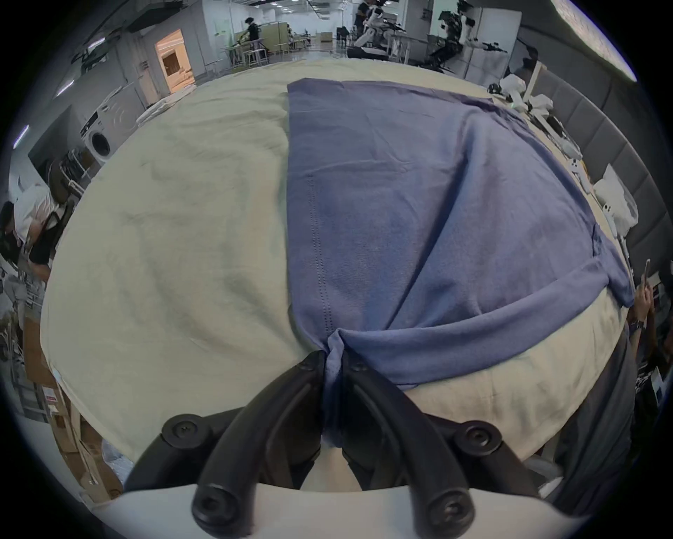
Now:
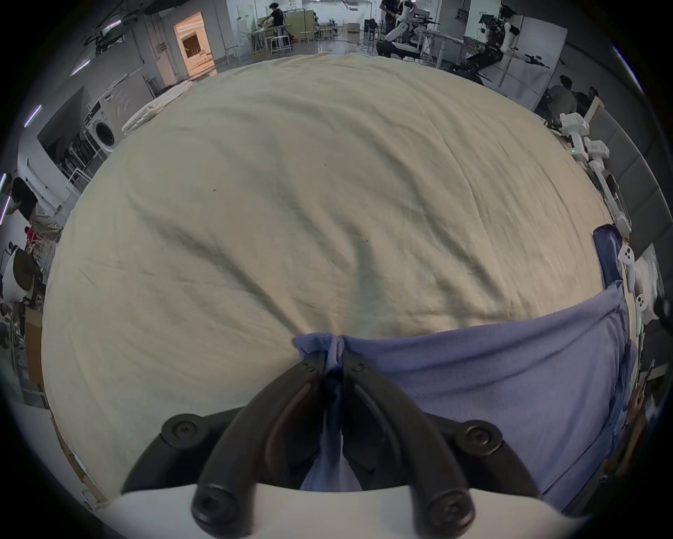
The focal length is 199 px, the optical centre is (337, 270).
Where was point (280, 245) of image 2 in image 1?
[284, 110]
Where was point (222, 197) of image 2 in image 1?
[254, 107]
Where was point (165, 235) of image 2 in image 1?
[221, 122]
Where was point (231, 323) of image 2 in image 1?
[262, 126]
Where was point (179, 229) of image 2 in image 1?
[230, 118]
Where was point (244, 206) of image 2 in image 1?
[266, 107]
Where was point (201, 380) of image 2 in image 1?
[241, 143]
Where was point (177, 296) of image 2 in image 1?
[231, 130]
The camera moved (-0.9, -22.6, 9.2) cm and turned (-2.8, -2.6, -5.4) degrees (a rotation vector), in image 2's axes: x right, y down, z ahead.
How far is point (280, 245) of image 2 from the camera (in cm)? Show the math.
Same point in image 1: (284, 110)
Lens distortion: too large to triangulate
Depth ~ 11.4 cm
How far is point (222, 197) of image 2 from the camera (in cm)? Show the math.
Same point in image 1: (254, 107)
Lens distortion: too large to triangulate
Depth ~ 12.9 cm
